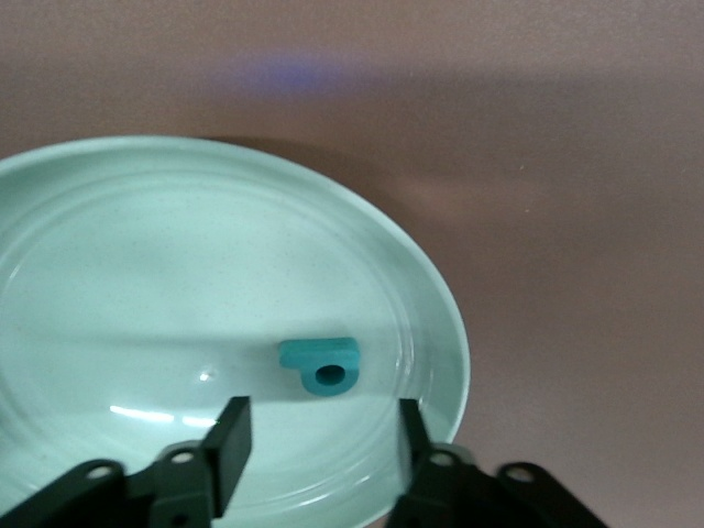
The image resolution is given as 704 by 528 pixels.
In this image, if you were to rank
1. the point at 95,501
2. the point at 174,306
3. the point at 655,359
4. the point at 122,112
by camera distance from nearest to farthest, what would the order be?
the point at 95,501 → the point at 122,112 → the point at 174,306 → the point at 655,359

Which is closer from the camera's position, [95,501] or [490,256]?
[95,501]

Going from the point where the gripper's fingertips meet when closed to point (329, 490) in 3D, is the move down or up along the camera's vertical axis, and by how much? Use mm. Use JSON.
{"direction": "down", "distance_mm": 47}

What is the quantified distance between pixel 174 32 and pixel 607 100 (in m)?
0.14

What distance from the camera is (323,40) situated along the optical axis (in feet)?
0.40

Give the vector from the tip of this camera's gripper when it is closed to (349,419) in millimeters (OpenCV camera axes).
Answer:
(8, 9, 26)

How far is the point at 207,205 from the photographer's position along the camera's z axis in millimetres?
136

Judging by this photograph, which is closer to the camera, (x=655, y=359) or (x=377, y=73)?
(x=377, y=73)

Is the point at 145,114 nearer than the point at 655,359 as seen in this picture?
Yes

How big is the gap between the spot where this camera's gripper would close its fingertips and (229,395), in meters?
0.04

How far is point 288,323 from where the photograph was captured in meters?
0.16

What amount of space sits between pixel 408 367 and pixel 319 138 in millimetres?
96

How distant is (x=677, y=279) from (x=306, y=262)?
0.16m

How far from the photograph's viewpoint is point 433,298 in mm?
145

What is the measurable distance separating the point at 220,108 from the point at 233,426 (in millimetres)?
99

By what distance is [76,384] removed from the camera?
6.52 inches

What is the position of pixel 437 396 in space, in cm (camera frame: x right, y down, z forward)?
(3.3, 5.2, 17.0)

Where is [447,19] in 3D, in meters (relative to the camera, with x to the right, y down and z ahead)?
(0.027, -0.072, 0.124)

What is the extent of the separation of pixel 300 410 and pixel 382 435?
0.124 ft

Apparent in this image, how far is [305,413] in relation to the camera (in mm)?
187

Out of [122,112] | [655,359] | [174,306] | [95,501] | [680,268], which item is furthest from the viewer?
[655,359]

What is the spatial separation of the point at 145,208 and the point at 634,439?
0.26 metres

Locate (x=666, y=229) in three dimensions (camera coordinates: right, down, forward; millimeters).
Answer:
(123, -14, 167)

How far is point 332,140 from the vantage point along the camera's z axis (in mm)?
137

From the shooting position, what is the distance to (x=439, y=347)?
0.16m

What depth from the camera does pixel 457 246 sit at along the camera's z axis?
0.526ft

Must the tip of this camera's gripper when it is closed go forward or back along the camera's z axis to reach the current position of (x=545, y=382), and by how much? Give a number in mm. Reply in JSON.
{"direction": "forward", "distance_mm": 36}
